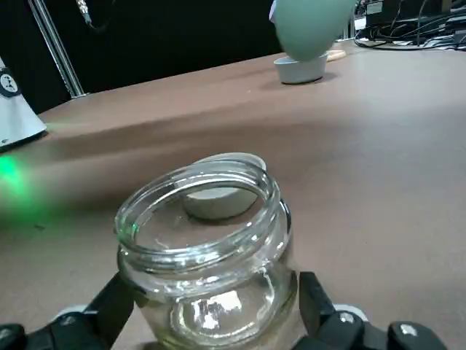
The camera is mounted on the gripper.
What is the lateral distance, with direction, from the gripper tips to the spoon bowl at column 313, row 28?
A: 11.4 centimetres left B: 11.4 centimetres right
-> B
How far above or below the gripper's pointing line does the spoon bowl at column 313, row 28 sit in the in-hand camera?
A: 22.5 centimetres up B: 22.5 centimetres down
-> A
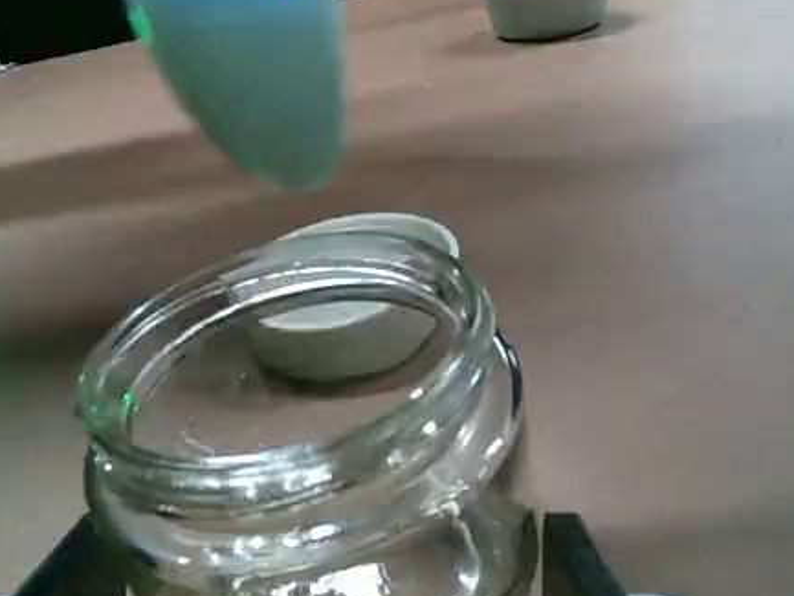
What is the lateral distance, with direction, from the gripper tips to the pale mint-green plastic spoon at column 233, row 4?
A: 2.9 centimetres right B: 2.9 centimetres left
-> B
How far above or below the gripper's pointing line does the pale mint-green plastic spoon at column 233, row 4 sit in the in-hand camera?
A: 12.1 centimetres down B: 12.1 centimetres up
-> B
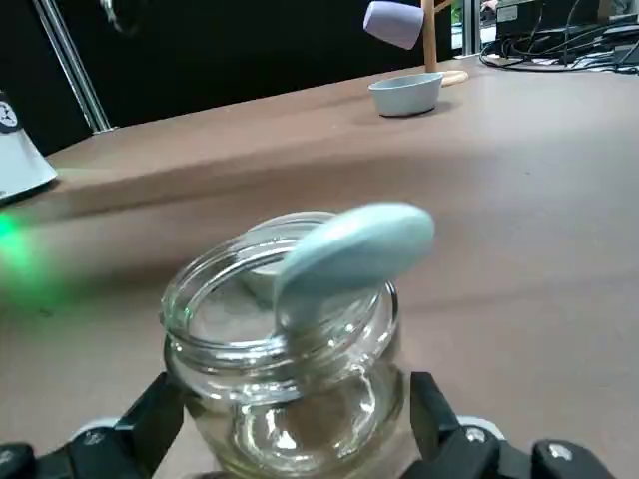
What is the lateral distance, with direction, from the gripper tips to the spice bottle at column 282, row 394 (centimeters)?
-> 0.4 centimetres left.
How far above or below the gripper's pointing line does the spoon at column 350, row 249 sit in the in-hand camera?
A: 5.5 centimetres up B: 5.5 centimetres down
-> A
